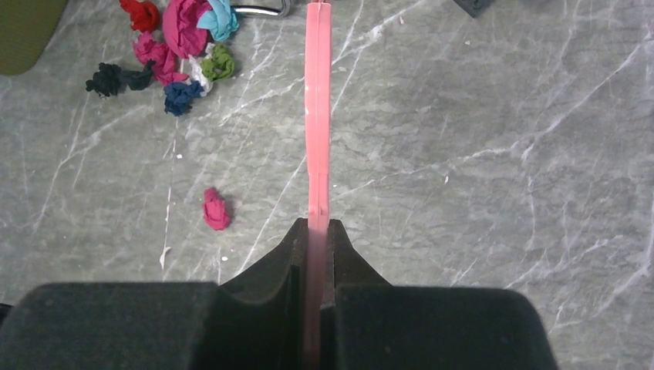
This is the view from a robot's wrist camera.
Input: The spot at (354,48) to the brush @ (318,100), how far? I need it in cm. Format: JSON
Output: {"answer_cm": 28.8}
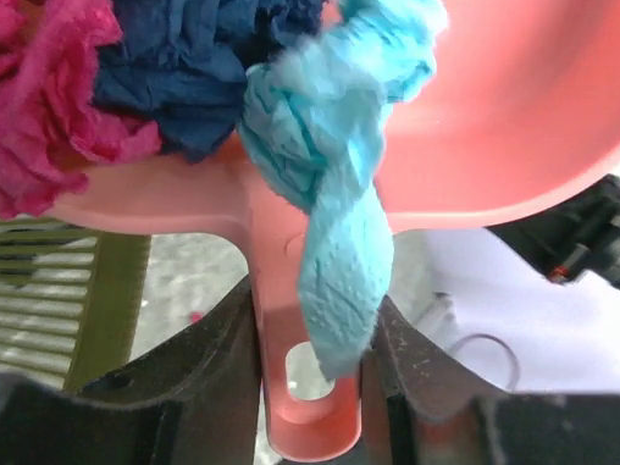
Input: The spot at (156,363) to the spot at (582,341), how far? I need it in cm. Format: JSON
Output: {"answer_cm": 97.0}
